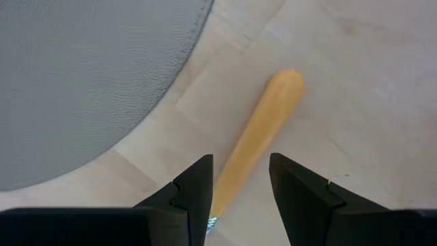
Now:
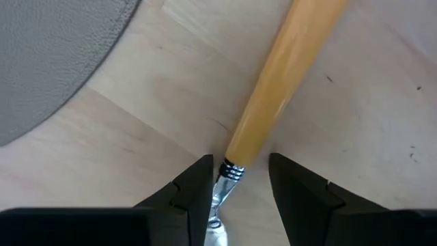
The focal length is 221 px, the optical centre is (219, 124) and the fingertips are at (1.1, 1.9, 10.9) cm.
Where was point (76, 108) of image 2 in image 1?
[101, 163]
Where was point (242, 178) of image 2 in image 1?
[215, 224]
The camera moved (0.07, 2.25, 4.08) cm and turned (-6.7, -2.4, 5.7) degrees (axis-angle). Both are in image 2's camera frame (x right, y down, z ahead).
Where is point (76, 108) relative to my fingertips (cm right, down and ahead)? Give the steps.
Same point in image 1: (101, 163)
Lens distortion: small
Corrected for the turn = (101, 163) rotated by (6.7, 2.4, -5.7) degrees = (117, 147)
Shift in x = 117 - 76 = 41 px
Pixels from centre = 117 - 219 = -102 px
Depth = (focal length · move right - pixels from centre · move ahead) / shift = (221 · 0.07 - (-102) · 4.08) / 41 = (15.47 - (-416.16)) / 41 = 431.63 / 41 = 10.5 cm
Right of the camera = (x - centre x) · depth / focal length = (76 - 219) · 10.5 / 221 = -6.8 cm
Down from the camera = (y - centre y) · depth / focal length = (108 - 124) · 10.5 / 221 = -0.8 cm
From the fingertips = (right, down, depth) - fingertips = (-6.8, -0.8, 10.5) - (1.1, 1.9, 10.9) = (-7.9, -2.7, -0.4) cm
If I closed now, would that point be between the fingertips? no
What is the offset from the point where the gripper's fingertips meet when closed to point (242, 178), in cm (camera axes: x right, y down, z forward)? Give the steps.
Same point in image 1: (215, 224)
Lens distortion: small, but the point shifts too little to triangulate reliably
Estimated depth ≈ 11.1 cm
Right of the camera = (x - centre x) · depth / focal length = (242 - 219) · 11.1 / 221 = 1.2 cm
Down from the camera = (y - centre y) · depth / focal length = (178 - 124) · 11.1 / 221 = 2.7 cm
From the fingertips = (right, down, depth) - fingertips = (1.2, 2.7, 11.1) - (1.1, 1.9, 10.9) = (0.1, 0.8, 0.2) cm
If I closed now, would that point be between the fingertips? yes
